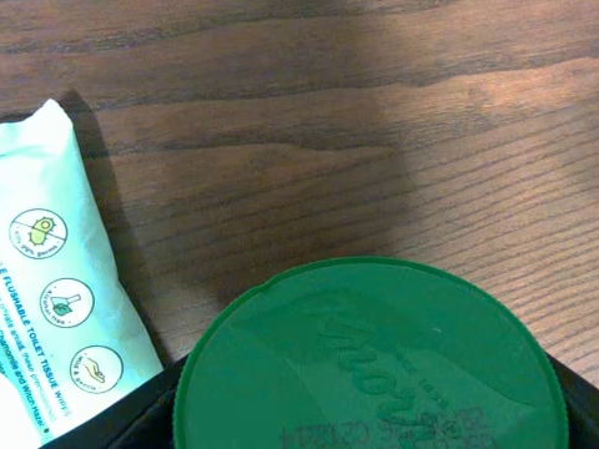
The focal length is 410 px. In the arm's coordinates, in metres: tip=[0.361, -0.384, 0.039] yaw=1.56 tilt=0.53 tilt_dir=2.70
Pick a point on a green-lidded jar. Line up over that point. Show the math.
Green-lidded jar: pixel (370, 356)
Where the gripper would land: (355, 368)
Gap right in the picture: about -0.004 m
Gap up in the picture: about 0.011 m
Picture right, in the arm's axes = (cos(yaw), sin(yaw)) = (cos(1.56), sin(1.56)) = (0.011, 1.000)
Picture up, in the arm's axes = (-sin(yaw), cos(yaw)) = (-1.000, 0.011)
Move = gap right * picture right + gap up * picture up = -0.004 * (0.011, 1.000) + 0.011 * (-1.000, 0.011) = (-0.011, -0.004) m
Target = tip + move = (0.361, -0.384) + (-0.011, -0.004) = (0.350, -0.388) m
Length of the move = sqrt((-0.011)^2 + (-0.004)^2) = 0.012 m
Lined up already (within 0.02 m)? 0.012 < 0.02, so yes
